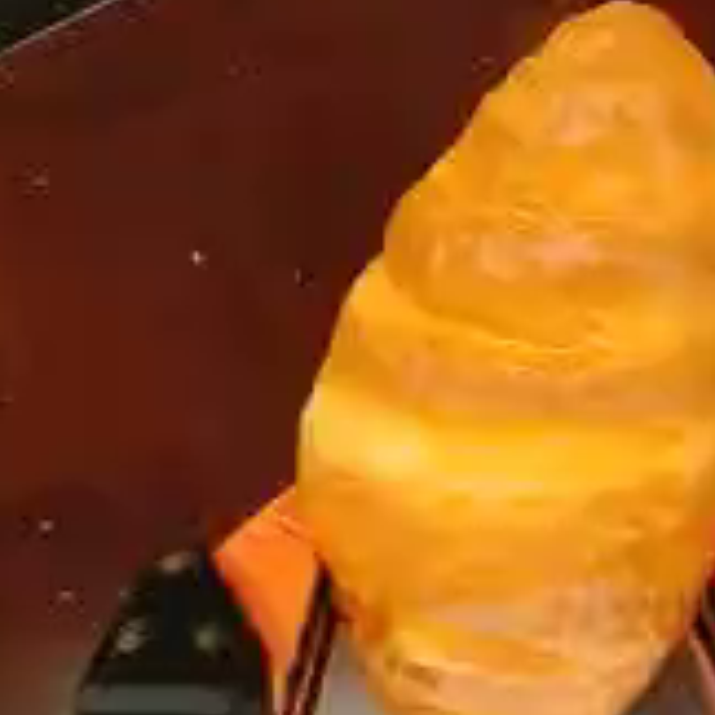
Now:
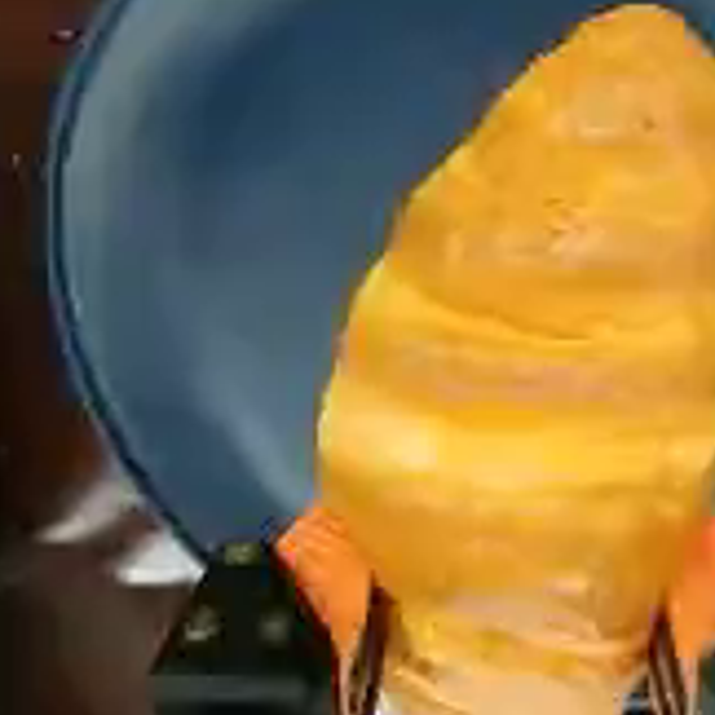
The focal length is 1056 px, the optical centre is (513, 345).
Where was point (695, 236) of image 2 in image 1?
moved
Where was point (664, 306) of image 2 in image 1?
moved
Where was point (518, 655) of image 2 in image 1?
moved
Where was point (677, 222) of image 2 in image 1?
moved
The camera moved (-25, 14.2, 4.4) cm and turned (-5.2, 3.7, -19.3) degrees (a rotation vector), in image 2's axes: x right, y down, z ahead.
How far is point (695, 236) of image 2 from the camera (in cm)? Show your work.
In image 1: it moved, so can't triangulate
Depth by eye: about 13.5 cm
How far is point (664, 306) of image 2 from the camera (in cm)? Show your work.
In image 1: it moved, so can't triangulate
Depth by eye: about 13.7 cm
